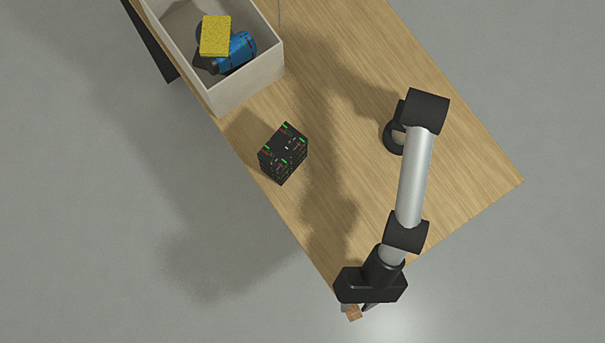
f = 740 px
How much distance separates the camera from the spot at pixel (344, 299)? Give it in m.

1.51 m.

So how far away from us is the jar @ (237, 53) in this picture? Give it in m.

1.70 m.

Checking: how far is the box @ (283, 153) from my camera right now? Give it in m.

1.63 m.

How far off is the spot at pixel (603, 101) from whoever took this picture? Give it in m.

2.78 m.

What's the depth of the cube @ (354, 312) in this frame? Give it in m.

1.58 m.

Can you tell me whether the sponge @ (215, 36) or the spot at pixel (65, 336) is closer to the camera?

The sponge @ (215, 36).

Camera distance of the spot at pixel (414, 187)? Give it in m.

1.38 m.

